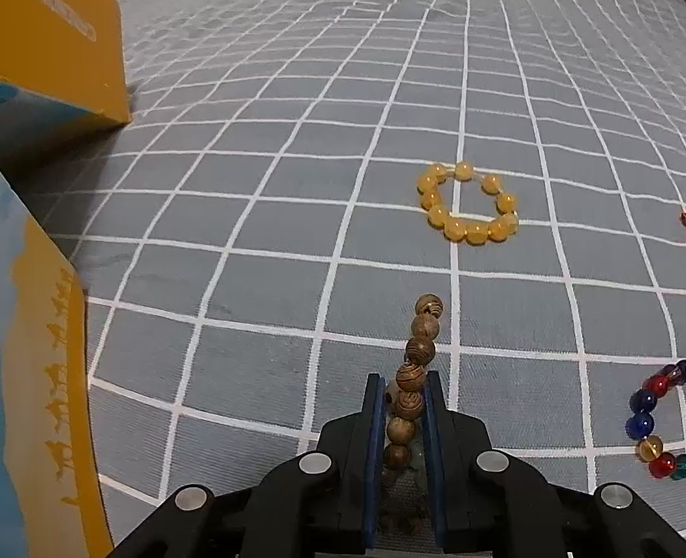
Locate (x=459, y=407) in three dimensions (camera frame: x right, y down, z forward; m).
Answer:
(0.039, 0.044, 0.128)

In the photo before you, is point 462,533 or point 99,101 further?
point 99,101

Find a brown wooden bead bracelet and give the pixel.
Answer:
[419,347]

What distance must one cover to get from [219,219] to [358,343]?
9.8 centimetres

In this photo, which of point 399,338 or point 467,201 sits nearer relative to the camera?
point 399,338

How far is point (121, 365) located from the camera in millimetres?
149

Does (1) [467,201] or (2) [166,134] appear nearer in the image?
(1) [467,201]

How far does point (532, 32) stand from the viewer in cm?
37.8

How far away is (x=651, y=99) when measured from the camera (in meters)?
0.28

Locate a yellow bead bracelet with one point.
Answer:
[468, 204]

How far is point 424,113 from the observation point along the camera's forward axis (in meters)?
0.25

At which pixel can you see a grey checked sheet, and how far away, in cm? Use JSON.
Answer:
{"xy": [287, 171], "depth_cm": 21.3}

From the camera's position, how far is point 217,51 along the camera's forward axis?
0.37 m

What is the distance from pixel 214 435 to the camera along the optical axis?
0.13m

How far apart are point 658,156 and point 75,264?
383mm

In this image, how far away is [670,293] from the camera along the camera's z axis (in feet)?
0.47

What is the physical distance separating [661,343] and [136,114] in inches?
15.33

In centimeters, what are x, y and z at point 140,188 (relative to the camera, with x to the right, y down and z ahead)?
(-12.3, -5.4, 21.6)

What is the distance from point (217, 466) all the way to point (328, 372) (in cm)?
5.3

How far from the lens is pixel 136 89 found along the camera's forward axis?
0.33 meters
